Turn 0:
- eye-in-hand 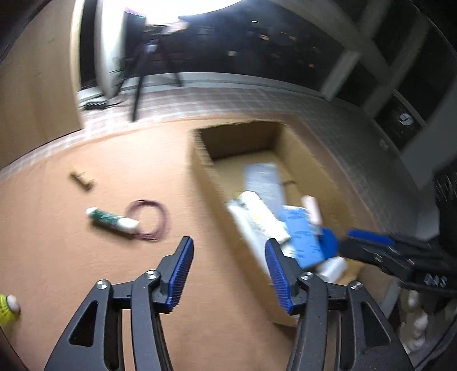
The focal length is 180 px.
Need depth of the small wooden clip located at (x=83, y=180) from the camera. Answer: 7.2 inches.
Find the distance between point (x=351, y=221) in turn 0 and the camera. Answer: 8.5 inches.
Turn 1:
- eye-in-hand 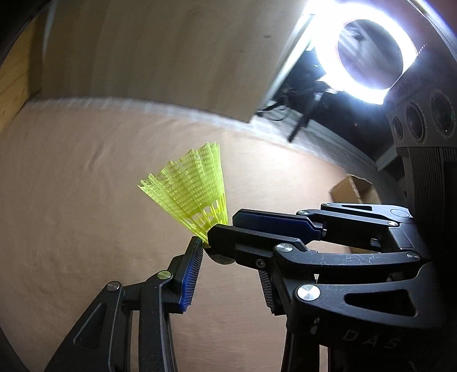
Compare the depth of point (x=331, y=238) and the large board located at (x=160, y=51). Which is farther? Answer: The large board located at (x=160, y=51).
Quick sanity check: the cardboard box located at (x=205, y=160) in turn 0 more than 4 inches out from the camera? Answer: Yep.
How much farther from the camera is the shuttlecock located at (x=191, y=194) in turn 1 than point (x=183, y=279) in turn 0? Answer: 1.1 inches.
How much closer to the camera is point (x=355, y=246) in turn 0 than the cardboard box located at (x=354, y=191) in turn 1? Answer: 7.4 inches.
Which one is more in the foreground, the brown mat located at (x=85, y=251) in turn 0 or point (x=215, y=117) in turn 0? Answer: The brown mat located at (x=85, y=251) in turn 0.
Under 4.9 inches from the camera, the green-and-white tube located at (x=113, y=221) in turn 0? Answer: Nope.
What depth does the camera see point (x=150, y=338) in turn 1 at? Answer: 1.6 inches.
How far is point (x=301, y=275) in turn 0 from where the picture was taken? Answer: 3.0 inches.
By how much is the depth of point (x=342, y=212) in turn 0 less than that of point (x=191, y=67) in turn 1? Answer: 1.8 inches.
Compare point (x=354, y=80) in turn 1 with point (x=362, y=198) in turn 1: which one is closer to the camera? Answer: Point (x=354, y=80) in turn 1.
